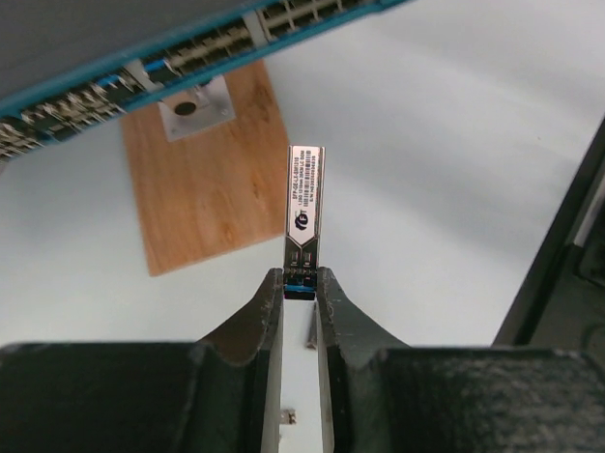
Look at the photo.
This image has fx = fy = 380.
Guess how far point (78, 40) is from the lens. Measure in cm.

around 19.2 centimeters

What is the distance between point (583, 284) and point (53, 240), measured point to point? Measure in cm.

around 66.6 centimeters

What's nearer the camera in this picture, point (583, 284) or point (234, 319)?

point (234, 319)

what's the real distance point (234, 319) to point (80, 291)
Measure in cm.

around 49.5 centimeters

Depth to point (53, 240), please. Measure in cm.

around 51.8 centimeters

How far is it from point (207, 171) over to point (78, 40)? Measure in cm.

around 30.6 centimeters

